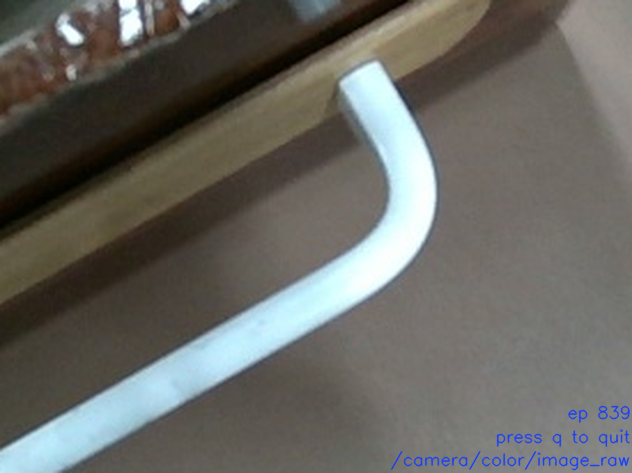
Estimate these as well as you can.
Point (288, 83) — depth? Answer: 145 mm.
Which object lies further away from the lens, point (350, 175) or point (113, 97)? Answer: Point (350, 175).
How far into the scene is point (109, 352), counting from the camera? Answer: 287 mm.
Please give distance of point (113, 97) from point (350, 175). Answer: 176 mm.
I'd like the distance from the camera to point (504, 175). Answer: 292 mm.
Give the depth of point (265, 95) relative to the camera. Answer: 145 mm.
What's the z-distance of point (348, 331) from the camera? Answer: 286 mm.
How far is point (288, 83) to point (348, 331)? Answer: 152 mm.
